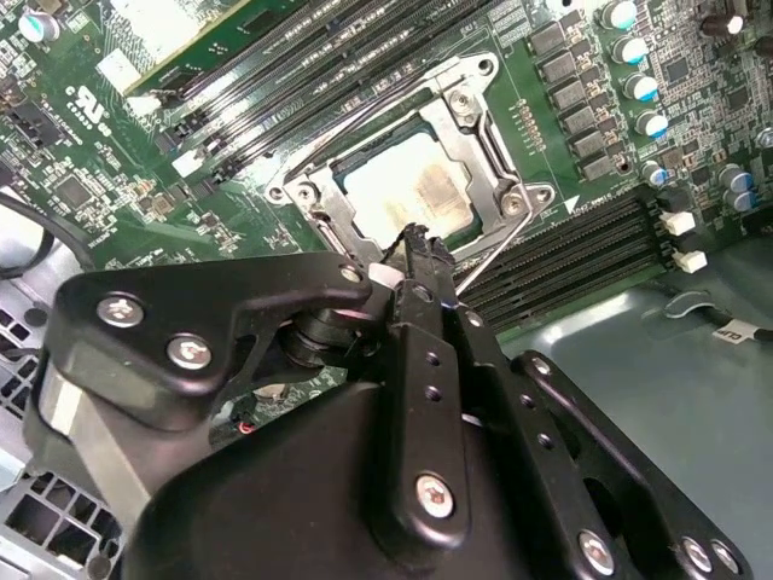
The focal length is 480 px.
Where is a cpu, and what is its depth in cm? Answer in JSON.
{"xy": [405, 187], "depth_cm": 18.7}
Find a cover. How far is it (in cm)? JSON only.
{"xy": [483, 155], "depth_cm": 18.2}
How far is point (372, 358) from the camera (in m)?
0.109
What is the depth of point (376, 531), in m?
0.061
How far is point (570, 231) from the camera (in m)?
0.200
